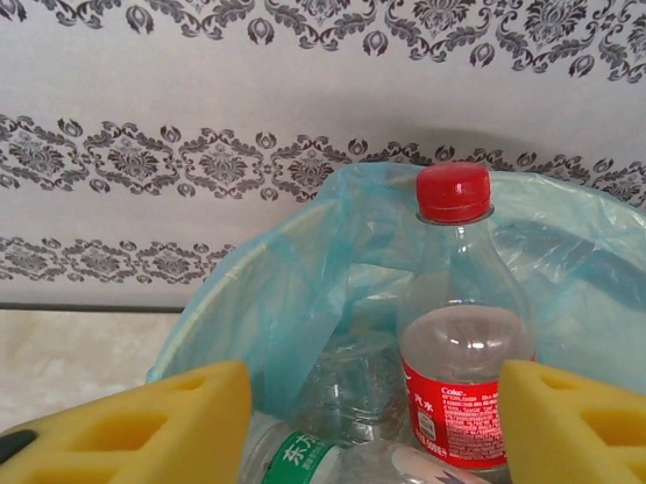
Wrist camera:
Prompt: If the image is given a quarter turn counterclockwise, would the green-label bottle near column 291, row 456 end up below or above the red-label bottle near column 466, row 356?
A: below
B: above
Response: A

Prompt: To tow the red-label bottle near column 466, row 356 farther from the green-label bottle near column 291, row 456, which way should the robot drag it, right or left?
A: right
B: left
Response: A

